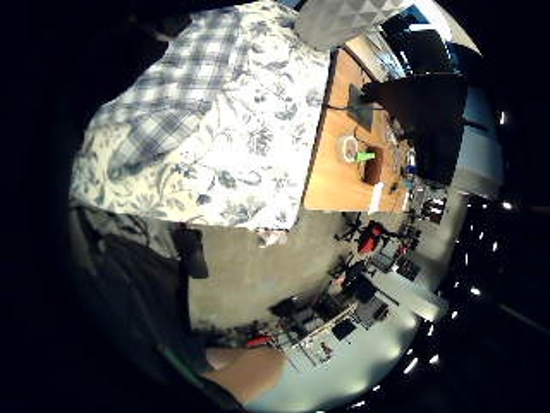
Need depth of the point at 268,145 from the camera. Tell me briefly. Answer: Somewhere near 35.3 centimeters.
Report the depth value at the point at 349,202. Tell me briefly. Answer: Close to 68.9 centimeters.
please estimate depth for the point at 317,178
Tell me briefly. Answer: 52.8 centimeters or so.
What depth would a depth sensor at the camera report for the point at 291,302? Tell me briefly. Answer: Depth: 213.6 centimeters.
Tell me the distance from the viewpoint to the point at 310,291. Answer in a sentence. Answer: It's 246.3 centimeters away.
